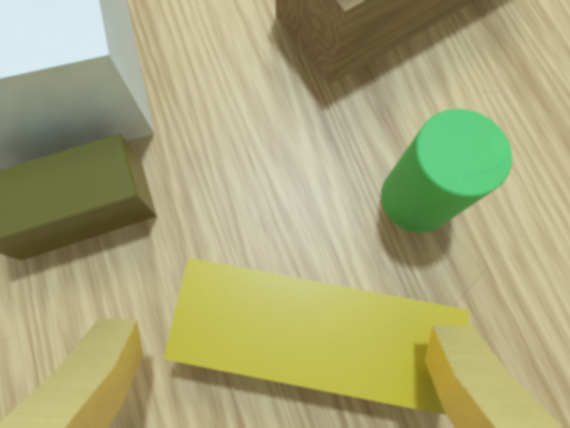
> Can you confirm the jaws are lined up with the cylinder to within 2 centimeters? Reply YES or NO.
NO.
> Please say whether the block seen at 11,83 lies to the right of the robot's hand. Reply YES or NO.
NO.
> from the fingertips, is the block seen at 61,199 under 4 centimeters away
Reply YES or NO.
NO.
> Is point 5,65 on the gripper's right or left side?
Left.
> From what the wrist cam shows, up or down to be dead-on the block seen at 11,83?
Up.
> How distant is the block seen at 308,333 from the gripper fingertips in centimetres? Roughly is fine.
1 centimeter.
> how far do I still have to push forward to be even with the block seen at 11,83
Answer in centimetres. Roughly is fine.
3 centimeters.
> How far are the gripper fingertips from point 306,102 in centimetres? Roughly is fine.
8 centimeters.
